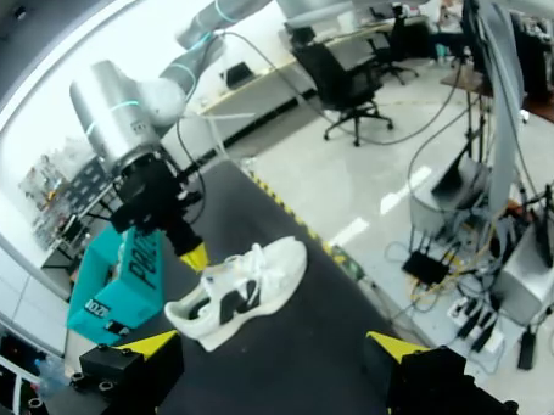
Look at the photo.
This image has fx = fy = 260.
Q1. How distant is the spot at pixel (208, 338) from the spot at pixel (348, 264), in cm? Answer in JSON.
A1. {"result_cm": 103.2}

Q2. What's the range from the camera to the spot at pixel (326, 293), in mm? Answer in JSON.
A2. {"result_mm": 433}

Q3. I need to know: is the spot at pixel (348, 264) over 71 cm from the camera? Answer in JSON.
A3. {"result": true}

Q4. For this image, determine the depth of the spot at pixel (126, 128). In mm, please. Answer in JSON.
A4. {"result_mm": 299}

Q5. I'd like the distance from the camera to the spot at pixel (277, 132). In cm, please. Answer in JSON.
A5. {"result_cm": 311.1}

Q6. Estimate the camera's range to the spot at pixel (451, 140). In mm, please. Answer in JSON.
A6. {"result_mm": 1666}

